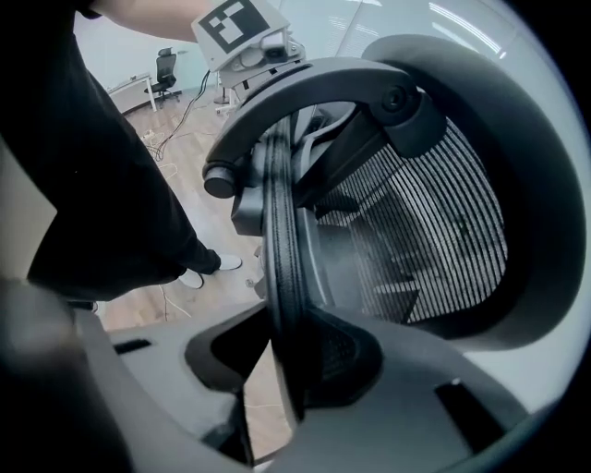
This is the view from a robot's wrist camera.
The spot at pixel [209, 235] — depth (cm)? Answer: 105.0 centimeters
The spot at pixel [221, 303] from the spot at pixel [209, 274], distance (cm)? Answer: 23.1 centimeters
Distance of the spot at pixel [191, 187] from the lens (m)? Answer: 1.148 meters
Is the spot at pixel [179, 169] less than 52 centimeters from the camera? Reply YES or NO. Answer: NO
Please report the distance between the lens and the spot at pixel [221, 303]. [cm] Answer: 89.9 centimeters
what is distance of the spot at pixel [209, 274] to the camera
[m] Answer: 0.929 meters
